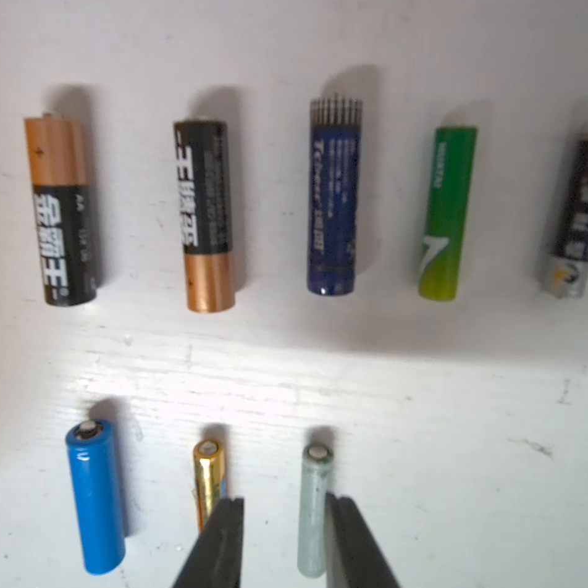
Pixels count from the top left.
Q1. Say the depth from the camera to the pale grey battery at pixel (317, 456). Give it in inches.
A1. 5.2 inches

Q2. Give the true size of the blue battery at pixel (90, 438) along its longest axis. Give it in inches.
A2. 2.0 inches

